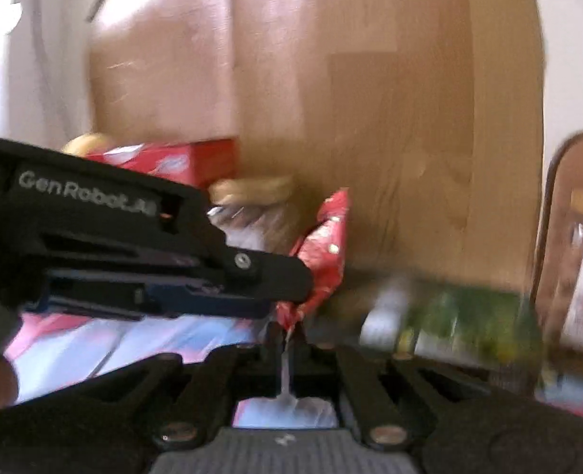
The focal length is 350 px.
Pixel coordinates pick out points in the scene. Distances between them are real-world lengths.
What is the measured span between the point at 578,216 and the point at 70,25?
0.91 m

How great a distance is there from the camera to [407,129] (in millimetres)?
377

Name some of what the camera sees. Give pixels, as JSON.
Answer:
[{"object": "dark box", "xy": [450, 321]}]

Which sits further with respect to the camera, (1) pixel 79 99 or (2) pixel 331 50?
(1) pixel 79 99

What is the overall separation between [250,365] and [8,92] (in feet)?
2.57

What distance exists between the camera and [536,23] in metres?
0.27

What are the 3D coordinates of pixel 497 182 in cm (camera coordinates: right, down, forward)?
(23.3, -6.2, 35.1)

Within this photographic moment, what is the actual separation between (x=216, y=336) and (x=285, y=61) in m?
0.34

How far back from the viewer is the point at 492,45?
30.3cm

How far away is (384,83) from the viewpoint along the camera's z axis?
371 millimetres

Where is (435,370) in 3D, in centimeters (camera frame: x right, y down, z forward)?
(3.6, 3.3, 7.9)

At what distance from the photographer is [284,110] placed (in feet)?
1.42

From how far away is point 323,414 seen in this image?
0.22 metres

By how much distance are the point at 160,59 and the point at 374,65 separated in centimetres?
33.5

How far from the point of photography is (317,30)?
0.38 meters

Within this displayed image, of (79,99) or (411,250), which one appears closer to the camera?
(411,250)

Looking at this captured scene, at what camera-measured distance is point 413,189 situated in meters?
0.40

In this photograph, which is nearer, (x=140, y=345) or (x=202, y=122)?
(x=140, y=345)
